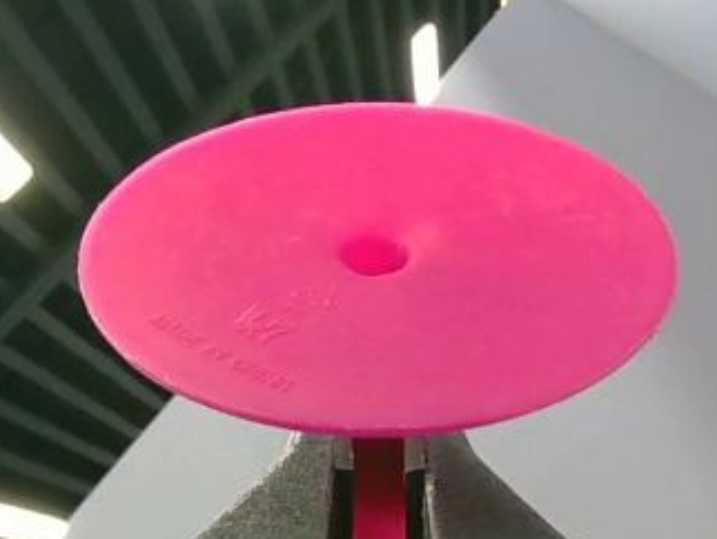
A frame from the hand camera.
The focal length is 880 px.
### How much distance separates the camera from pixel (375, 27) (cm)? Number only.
321.4

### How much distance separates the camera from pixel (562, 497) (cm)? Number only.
80.3

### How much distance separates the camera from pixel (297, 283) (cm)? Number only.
10.6

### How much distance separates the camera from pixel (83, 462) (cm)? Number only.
351.2

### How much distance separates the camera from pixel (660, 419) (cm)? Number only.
81.6

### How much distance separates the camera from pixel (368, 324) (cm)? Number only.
10.0

